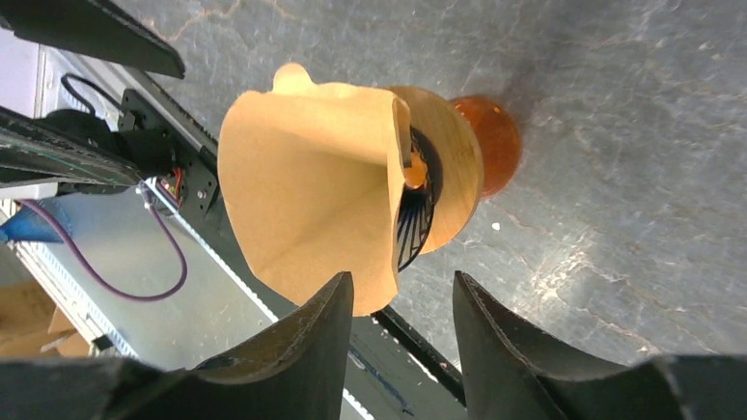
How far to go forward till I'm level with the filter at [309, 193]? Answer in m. About 0.074 metres.
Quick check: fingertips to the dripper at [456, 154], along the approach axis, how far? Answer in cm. Still 9.5 centimetres.
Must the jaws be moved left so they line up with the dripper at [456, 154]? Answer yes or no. no
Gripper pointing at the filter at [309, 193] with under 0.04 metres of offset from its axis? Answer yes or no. no
